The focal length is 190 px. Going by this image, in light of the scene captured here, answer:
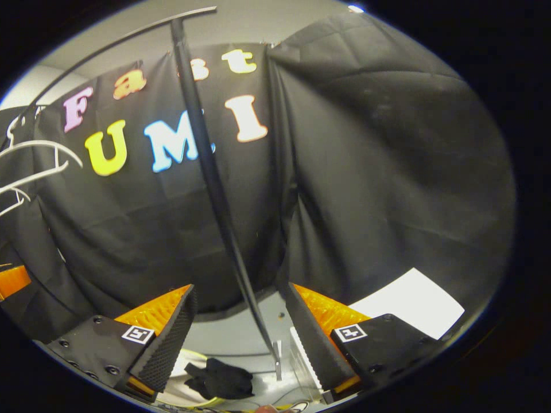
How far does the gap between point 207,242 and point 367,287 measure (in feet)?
2.88

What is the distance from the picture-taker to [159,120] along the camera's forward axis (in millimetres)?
705

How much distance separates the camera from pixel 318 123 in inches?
29.80

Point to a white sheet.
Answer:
(412,304)

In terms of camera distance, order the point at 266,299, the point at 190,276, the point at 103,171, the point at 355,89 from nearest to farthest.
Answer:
the point at 355,89 < the point at 103,171 < the point at 190,276 < the point at 266,299

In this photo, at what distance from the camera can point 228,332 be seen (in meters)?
0.86

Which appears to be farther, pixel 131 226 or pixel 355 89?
pixel 131 226

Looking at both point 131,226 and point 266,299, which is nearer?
point 131,226

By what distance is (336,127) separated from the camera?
0.69 meters

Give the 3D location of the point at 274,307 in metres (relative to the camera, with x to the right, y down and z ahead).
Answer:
(0.022, 0.782, 1.088)

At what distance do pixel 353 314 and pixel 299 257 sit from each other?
1061 millimetres

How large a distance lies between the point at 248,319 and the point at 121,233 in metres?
0.97

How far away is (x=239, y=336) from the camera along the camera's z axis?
0.84 metres

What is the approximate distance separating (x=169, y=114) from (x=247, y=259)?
1.05 metres

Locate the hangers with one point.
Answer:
[16, 172]

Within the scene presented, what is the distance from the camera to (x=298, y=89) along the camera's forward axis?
2.538ft

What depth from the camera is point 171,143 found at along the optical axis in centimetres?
76.4

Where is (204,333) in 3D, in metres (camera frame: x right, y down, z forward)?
(-0.398, 0.916, 0.832)

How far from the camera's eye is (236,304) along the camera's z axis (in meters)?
1.12
